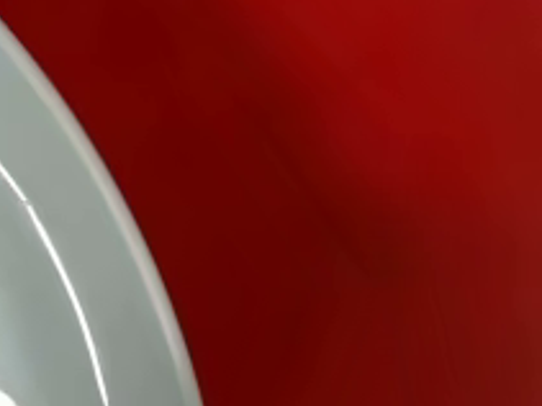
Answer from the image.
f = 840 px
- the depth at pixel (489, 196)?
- Roughly 12cm.
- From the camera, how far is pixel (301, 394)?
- It's 12cm away.
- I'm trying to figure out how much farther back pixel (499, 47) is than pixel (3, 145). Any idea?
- Pixel (499, 47) is farther by 2cm.
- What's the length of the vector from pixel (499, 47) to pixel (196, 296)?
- roughly 6cm
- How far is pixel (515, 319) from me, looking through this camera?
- It's about 13cm away.
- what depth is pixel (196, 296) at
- About 12cm from the camera.
